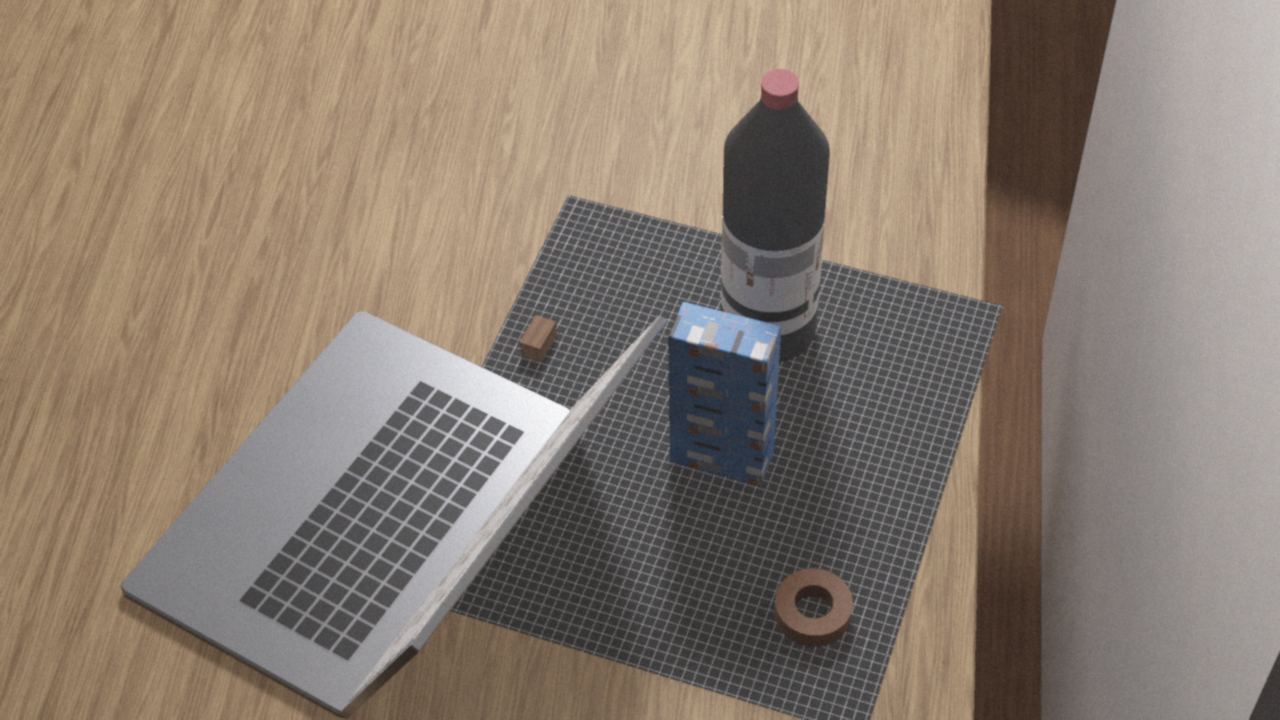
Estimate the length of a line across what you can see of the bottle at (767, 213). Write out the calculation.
Physical span ≈ 8.6 cm
Edge pixels: (722, 210), (824, 218)
Span in pixels = √((824 − 722)² + (218 − 210)²) = 102 px
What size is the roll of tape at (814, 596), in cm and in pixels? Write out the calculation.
Physical span ≈ 6.6 cm
Edge pixels: (814, 569), (814, 646)
Span in pixels = 646 − 569 = 77 px
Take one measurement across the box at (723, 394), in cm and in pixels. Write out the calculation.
Physical span ≈ 9.0 cm
Edge pixels: (669, 391), (776, 397)
Span in pixels = √((776 − 669)² + (397 − 391)²) = 107 px
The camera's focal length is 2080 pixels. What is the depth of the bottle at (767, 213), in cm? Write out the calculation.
Distance = focal length × physical span / span in pixels = 2080 × 8.6 / 102 = 175.4 cm
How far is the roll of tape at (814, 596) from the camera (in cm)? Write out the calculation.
Distance = focal length × physical span / span in pixels = 2080 × 6.6 / 77 = 178.3 cm
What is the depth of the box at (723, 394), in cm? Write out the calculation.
Distance = focal length × physical span / span in pixels = 2080 × 9.0 / 107 = 175.0 cm
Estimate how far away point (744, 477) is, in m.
1.79
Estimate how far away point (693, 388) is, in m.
1.71
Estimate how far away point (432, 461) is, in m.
1.80
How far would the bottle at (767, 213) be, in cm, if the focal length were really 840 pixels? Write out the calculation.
Distance = focal length × physical span / span in pixels = 840 × 8.6 / 102 = 70.8 cm
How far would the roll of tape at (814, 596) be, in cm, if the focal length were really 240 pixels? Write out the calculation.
Distance = focal length × physical span / span in pixels = 240 × 6.6 / 77 = 20.6 cm
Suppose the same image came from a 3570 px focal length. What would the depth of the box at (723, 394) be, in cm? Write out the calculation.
Distance = focal length × physical span / span in pixels = 3570 × 9.0 / 107 = 300.3 cm
